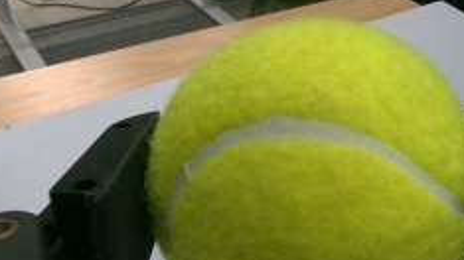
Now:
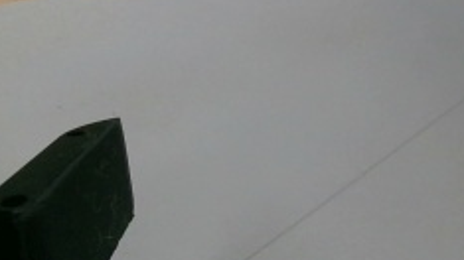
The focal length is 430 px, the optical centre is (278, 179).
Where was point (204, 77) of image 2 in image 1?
hidden
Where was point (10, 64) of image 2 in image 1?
hidden
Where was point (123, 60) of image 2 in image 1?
hidden
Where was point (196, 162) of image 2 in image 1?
out of view
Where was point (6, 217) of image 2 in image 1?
on the gripper
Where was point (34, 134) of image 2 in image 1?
hidden
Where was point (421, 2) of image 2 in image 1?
out of view
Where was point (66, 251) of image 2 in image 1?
on the gripper
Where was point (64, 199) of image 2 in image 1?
on the gripper
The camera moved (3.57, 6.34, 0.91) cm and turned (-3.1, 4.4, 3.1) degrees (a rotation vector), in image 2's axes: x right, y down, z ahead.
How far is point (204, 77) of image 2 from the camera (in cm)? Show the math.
In image 1: hidden, so can't triangulate
Depth ≈ 32.3 cm
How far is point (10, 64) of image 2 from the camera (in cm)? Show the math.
In image 1: hidden, so can't triangulate
Depth ≈ 29.9 cm
